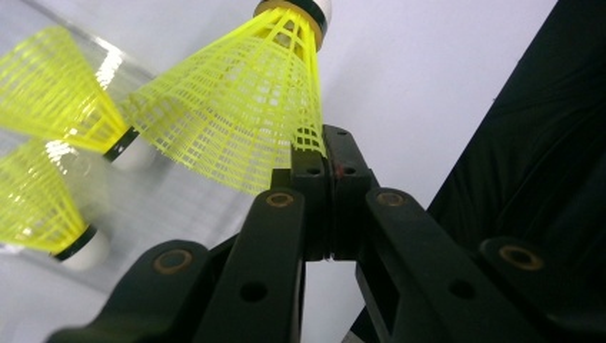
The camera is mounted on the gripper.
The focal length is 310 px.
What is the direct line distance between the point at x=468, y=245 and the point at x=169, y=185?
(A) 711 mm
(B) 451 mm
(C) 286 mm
(C)
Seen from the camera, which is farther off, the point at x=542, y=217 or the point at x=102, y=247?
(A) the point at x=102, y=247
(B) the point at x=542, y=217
(B)
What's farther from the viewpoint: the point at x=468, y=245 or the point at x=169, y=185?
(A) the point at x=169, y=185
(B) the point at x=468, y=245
(B)
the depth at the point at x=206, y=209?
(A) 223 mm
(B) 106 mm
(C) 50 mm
(A)
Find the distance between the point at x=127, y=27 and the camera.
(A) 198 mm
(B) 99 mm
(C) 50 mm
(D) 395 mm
(A)
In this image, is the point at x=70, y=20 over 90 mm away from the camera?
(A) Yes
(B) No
(A)
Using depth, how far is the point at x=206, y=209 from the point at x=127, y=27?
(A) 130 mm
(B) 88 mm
(A)
